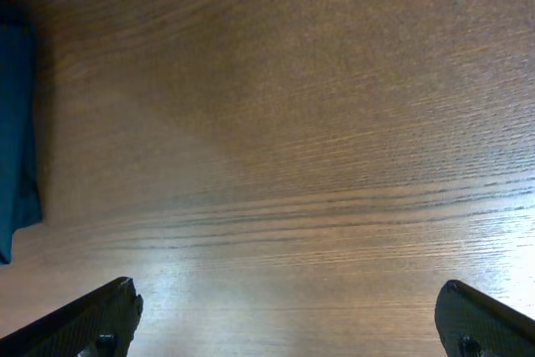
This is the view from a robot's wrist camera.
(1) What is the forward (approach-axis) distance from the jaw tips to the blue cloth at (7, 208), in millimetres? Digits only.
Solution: 181
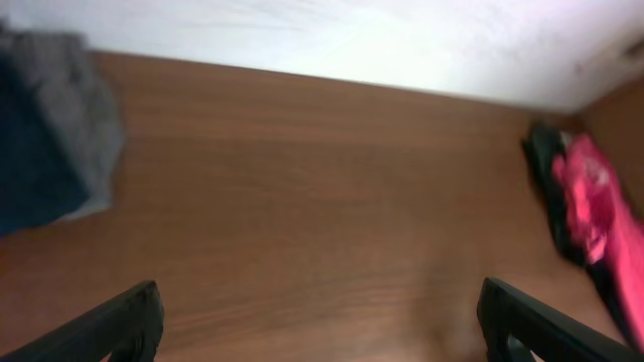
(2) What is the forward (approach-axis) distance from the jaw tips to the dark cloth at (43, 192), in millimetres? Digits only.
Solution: 217
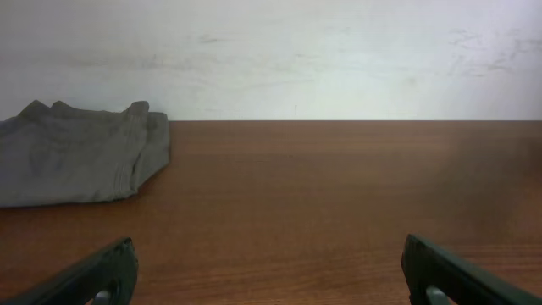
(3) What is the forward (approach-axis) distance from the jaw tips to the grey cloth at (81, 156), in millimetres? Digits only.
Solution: 300
